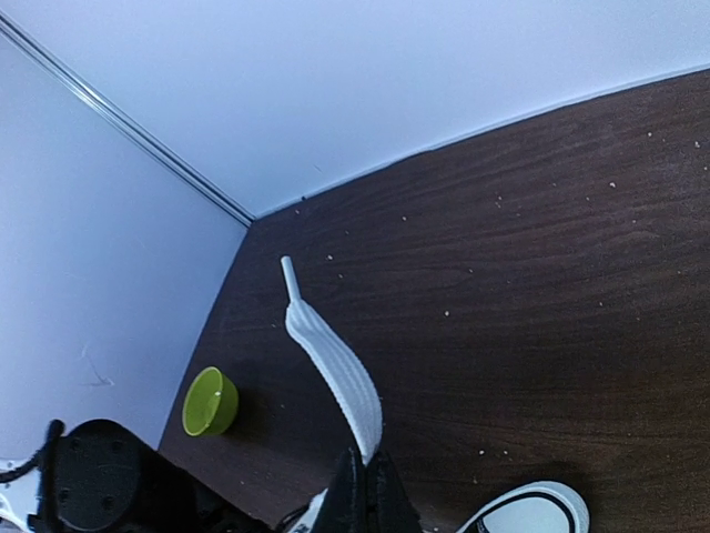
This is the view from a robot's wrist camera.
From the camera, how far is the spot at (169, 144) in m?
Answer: 0.768 m.
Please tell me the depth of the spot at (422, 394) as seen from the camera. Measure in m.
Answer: 0.351 m.
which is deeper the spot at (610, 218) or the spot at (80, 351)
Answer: The spot at (80, 351).
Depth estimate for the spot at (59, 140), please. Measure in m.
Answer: 0.597 m.
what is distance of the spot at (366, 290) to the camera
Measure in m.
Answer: 0.491 m.
